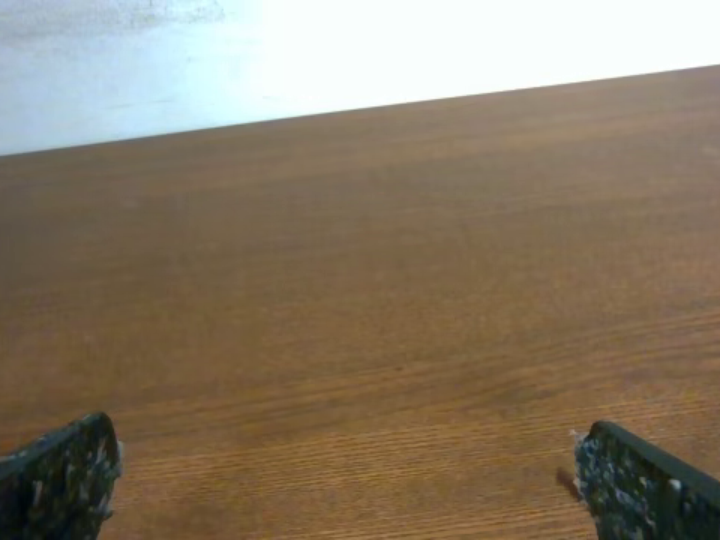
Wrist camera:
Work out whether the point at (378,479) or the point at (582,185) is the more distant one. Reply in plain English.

I think the point at (582,185).

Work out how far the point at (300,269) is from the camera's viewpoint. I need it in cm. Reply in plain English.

Maybe 33.7 cm.

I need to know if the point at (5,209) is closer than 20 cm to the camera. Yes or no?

no

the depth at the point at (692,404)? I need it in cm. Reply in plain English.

23.3 cm, roughly.

